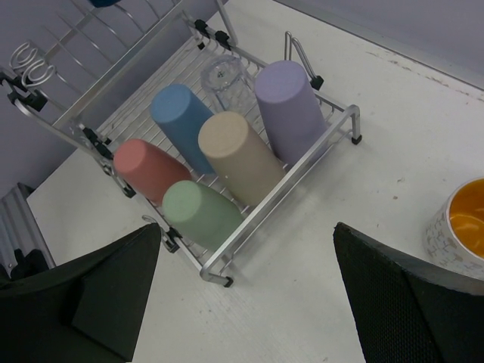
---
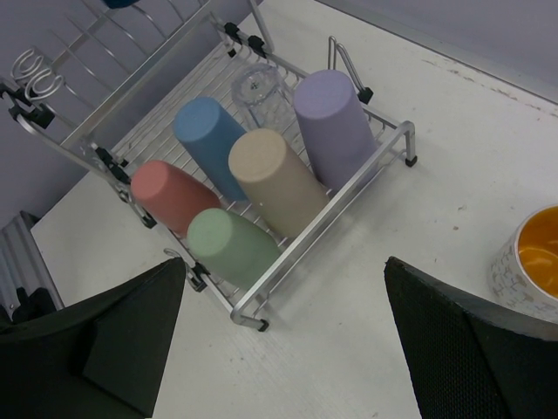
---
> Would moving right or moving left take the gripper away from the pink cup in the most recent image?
right
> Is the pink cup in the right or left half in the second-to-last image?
left
